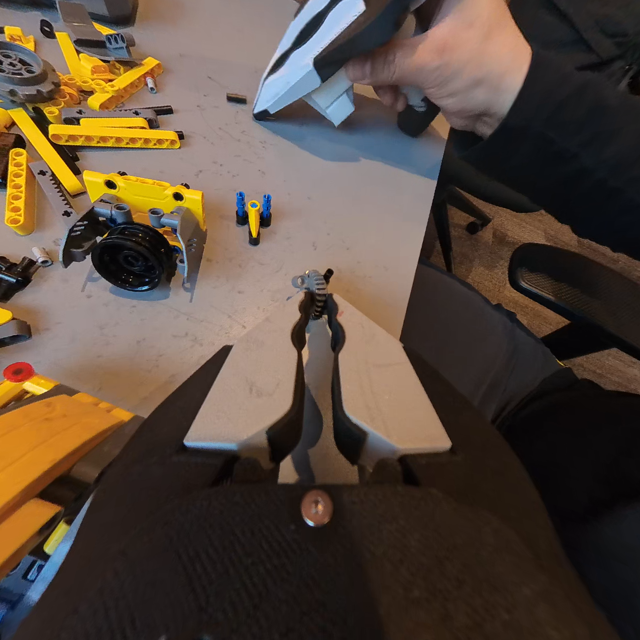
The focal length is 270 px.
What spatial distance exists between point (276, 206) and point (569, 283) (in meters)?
0.33

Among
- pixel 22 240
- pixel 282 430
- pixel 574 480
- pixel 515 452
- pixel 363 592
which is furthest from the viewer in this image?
pixel 515 452

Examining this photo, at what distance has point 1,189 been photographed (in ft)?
0.51

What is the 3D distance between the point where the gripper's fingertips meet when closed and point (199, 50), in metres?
0.26

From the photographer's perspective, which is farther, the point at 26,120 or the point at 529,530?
the point at 26,120

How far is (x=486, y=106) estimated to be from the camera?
20.4 centimetres

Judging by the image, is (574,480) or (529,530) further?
(574,480)

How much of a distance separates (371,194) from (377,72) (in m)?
0.08

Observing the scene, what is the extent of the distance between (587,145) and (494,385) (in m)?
0.22

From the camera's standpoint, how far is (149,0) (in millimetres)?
245

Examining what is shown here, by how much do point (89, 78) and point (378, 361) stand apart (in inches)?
10.60

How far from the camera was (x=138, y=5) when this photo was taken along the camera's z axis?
0.24 metres

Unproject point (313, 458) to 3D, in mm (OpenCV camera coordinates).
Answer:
(-3, 74, 143)

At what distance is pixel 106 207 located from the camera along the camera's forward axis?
0.13 meters

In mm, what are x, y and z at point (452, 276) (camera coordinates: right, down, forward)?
(171, -56, 346)

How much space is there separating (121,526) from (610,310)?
0.44 m

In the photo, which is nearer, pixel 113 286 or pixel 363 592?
pixel 363 592

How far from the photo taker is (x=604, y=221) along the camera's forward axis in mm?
241

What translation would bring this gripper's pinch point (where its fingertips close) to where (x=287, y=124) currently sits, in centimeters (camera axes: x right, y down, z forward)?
(-2.8, -15.3, 7.8)

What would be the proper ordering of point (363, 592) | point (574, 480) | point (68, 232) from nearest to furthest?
point (363, 592) → point (68, 232) → point (574, 480)

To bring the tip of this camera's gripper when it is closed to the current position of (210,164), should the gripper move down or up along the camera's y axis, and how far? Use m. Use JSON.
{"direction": "up", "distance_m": 0.099}

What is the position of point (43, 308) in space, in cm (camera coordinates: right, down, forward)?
(-14.2, -0.6, 13.8)

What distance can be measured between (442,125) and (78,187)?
329 millimetres

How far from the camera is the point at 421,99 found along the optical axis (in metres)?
0.23

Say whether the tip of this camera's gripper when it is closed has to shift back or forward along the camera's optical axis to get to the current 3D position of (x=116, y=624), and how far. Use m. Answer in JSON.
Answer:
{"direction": "back", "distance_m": 0.115}

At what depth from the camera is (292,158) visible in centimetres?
21.8

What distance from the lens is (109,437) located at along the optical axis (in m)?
0.10
